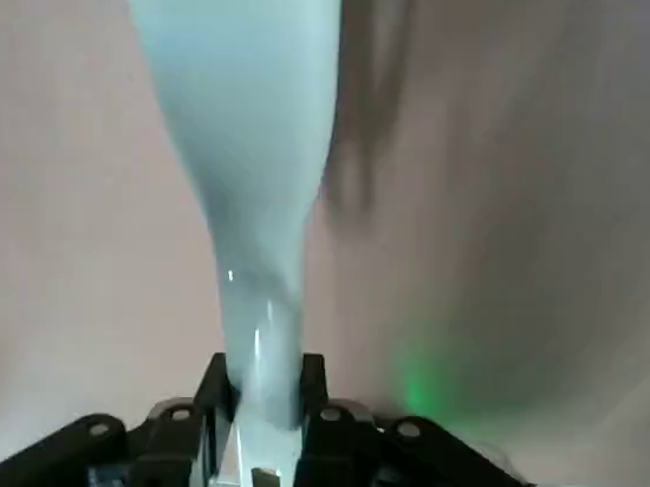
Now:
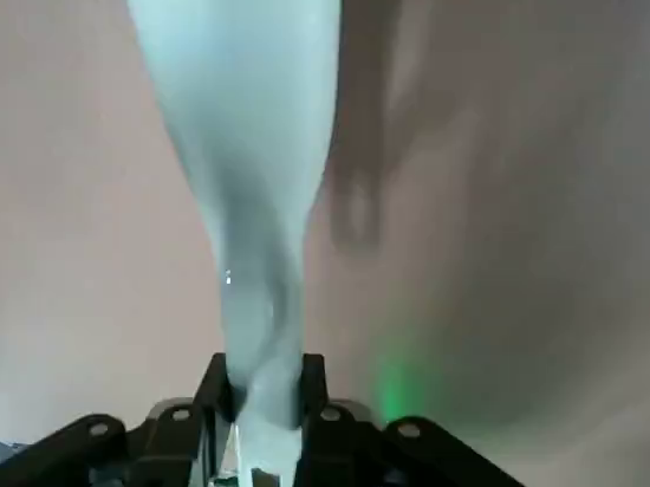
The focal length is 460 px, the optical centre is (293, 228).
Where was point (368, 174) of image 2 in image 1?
[363, 166]
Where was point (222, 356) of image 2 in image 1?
on the gripper
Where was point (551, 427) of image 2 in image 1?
[573, 411]
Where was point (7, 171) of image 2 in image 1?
[30, 192]
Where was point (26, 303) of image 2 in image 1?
[52, 320]
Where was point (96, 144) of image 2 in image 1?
[109, 159]
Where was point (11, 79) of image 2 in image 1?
[30, 105]
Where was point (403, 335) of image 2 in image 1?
[414, 325]
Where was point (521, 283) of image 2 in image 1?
[522, 262]
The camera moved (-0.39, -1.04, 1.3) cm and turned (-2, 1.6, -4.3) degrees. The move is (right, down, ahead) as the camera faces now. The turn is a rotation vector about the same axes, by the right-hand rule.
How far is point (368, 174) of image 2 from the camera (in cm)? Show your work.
Match in image 1: (363, 166)
Lens distortion: small
With the camera's turn undone = (363, 166) rotated by (2, -1.6, 4.3) degrees = (355, 155)
Parallax in y = 155 − 174 = -19 px
Pixels from centre = 155 − 228 = -73 px
Depth = (focal length × move down − pixels from centre × move ahead) / parallax = (460 × (-1.04) − (-73) × 1.3) / (-19) = (-478.4 − (-94.9)) / (-19) = -383.5 / (-19) = 20.2 cm
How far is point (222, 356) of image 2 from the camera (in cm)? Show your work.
Match in image 1: it moves with the camera, so can't triangulate
Estimated depth ≈ 14.2 cm
